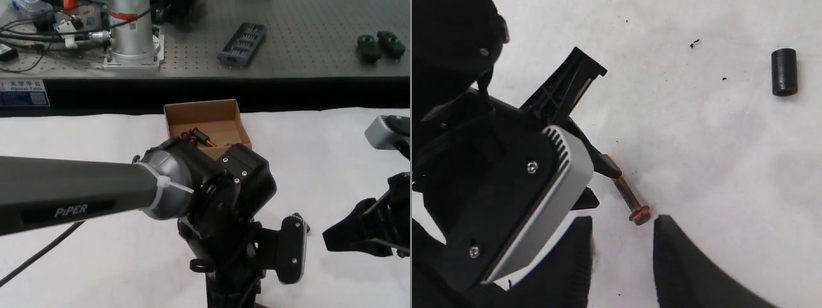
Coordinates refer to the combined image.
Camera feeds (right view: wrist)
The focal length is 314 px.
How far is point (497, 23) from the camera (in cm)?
14.0
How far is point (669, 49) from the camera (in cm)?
28.9
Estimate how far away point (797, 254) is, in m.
0.226
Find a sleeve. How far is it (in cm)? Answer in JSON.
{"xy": [783, 72], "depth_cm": 23.3}
